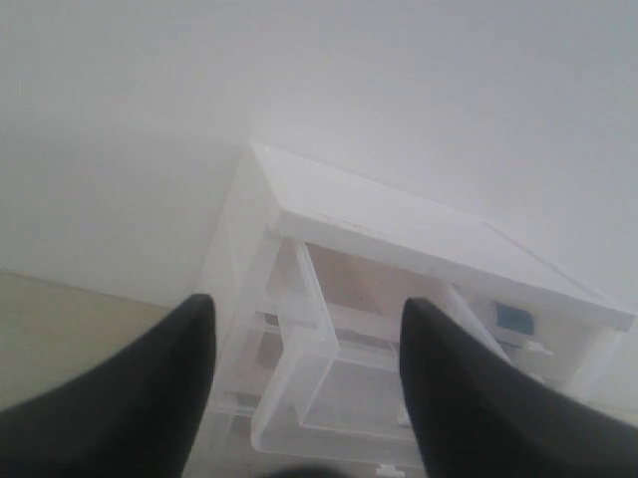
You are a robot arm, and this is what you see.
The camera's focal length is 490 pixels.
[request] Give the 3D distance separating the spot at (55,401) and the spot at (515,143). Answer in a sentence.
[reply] The spot at (515,143) lies at a distance from the spot at (55,401) of about 62.2cm.
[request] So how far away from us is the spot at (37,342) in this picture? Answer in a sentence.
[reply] The z-distance from the camera to the spot at (37,342) is 49.4cm.
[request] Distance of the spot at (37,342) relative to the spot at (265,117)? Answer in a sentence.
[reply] The segment joining the spot at (265,117) and the spot at (37,342) has a length of 32.8cm.
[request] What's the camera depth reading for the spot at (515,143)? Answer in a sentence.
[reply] Looking through the camera, the spot at (515,143) is about 60.9cm away.
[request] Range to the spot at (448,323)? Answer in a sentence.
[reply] The spot at (448,323) lies at roughly 9.9cm from the camera.
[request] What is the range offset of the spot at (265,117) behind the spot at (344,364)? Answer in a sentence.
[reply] The extra depth of the spot at (265,117) over the spot at (344,364) is 13.6cm.
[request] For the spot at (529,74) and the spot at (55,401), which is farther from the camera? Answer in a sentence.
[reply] For the spot at (529,74) versus the spot at (55,401), the deeper object is the spot at (529,74).
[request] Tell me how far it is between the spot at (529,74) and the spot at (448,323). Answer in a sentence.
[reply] The vector from the spot at (529,74) to the spot at (448,323) has a length of 56.1cm.
